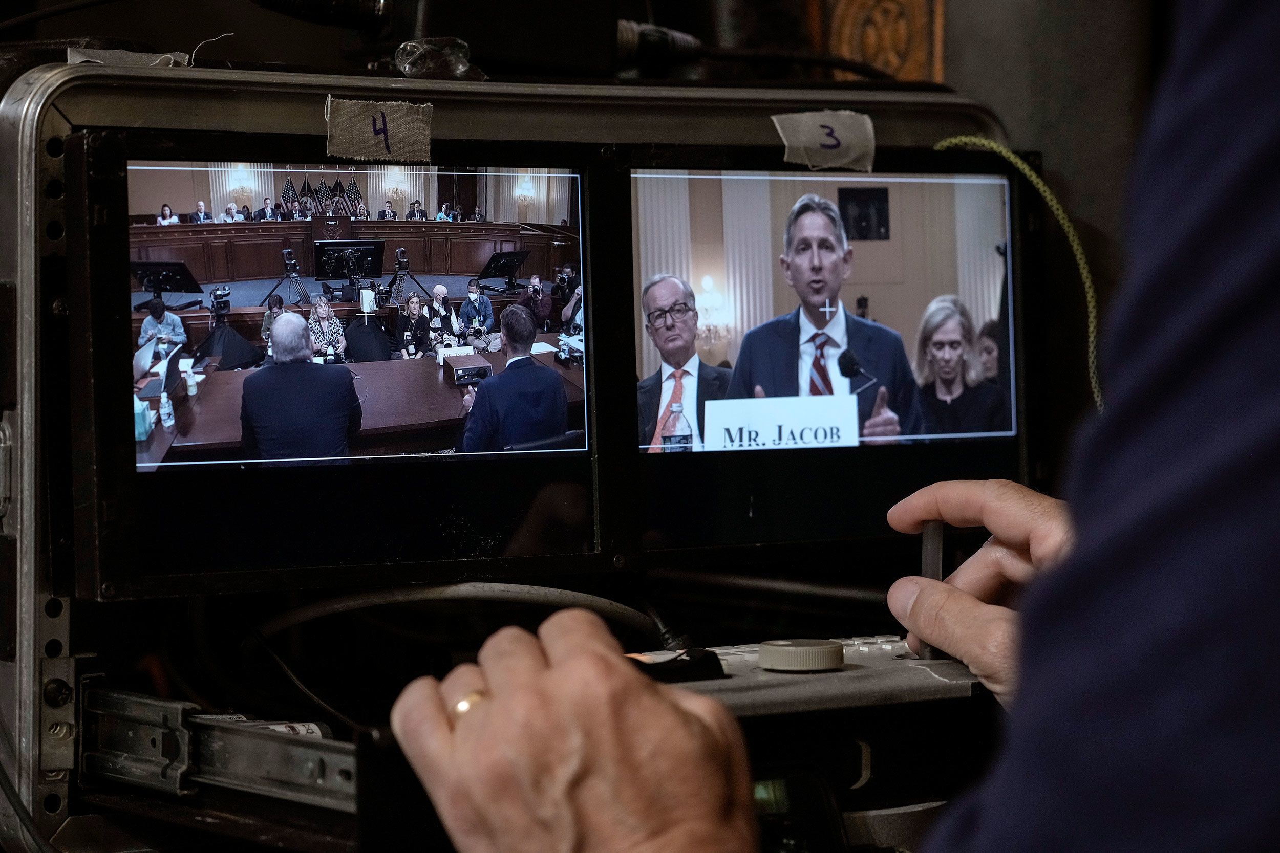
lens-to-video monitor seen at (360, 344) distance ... 86.3cm
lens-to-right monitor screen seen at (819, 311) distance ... 93.2cm
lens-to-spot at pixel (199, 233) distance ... 83.9cm
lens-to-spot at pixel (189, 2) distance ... 98.3cm
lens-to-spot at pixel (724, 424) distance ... 91.7cm
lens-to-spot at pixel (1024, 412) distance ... 96.8cm
